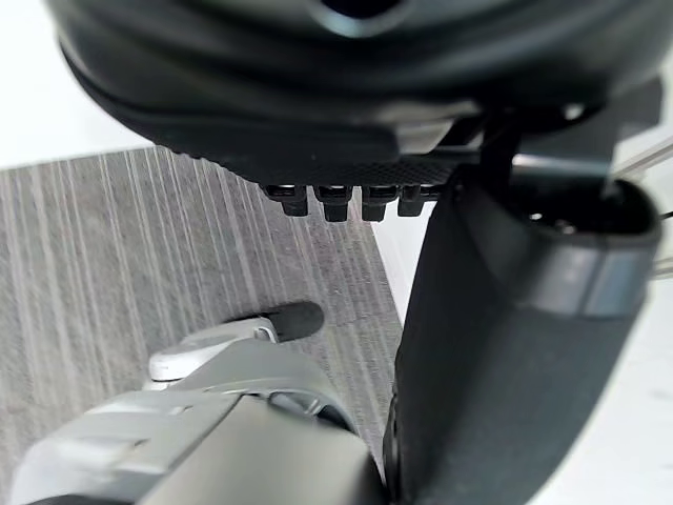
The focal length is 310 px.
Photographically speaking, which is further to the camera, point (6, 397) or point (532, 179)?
point (6, 397)

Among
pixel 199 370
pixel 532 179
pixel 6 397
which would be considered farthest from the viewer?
pixel 6 397

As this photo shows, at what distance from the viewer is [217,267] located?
601mm

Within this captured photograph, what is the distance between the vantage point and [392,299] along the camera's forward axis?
2.179 feet

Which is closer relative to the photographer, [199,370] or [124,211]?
[199,370]

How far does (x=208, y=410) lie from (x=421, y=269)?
6.3 cm

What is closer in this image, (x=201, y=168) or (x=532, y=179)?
(x=532, y=179)

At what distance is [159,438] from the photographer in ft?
0.229

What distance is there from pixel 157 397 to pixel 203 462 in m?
0.039

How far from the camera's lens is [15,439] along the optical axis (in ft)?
1.592

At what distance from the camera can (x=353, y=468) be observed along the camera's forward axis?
0.063 m

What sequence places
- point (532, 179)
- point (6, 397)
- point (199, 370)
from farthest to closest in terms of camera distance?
point (6, 397) → point (199, 370) → point (532, 179)

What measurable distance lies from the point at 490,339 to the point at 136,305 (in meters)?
0.656

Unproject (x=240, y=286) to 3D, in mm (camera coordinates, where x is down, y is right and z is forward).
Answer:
(37, -213, 603)

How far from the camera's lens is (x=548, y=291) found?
4.1cm

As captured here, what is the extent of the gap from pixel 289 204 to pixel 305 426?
8.5 centimetres

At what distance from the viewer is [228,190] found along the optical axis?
63.2cm

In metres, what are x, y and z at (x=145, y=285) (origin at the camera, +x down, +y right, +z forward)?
(0.033, -0.371, 0.570)

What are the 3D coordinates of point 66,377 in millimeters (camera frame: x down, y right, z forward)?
(182, -472, 519)

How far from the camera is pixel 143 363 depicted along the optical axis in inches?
21.55

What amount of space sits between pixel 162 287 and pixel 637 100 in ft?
2.158

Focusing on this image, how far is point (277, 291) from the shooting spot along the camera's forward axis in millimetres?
616
